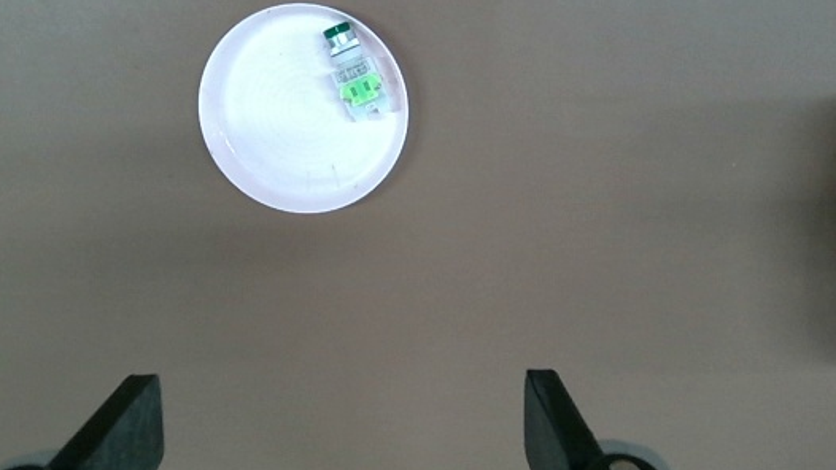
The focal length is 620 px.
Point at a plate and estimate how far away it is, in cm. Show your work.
Position in the image: (270, 138)
Endpoints: (199, 108), (409, 108)
Apparent size = 409 - 199 = 210 px
Real size ~ 18.6 cm
Distance from the camera = focal length * real size / apparent size = 620 * 18.6 / 210 = 54.9 cm
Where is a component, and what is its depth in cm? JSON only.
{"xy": [353, 70], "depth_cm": 52.4}
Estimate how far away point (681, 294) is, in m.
0.56
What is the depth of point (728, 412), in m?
0.59
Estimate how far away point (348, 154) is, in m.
0.56
